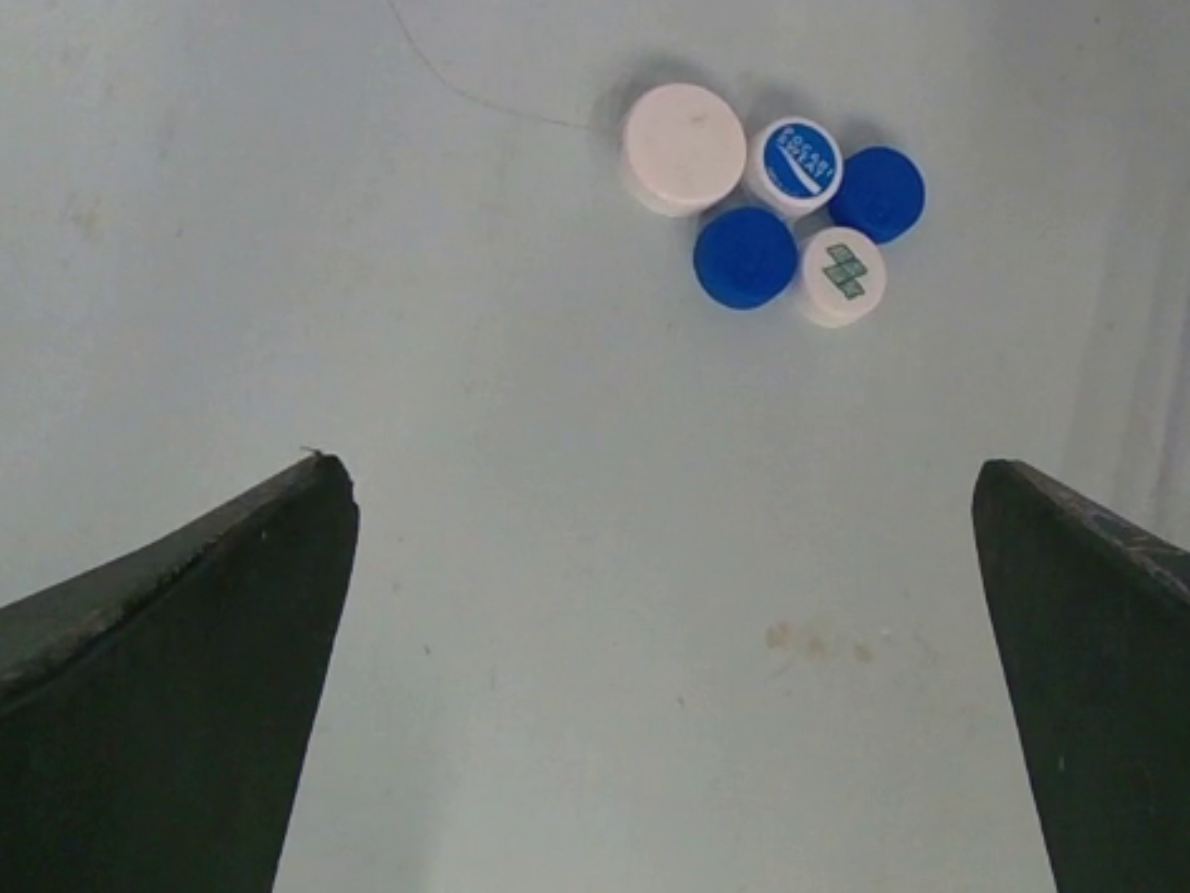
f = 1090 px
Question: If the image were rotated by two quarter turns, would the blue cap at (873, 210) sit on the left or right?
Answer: Left.

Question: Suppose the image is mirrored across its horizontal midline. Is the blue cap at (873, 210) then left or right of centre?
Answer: Right.

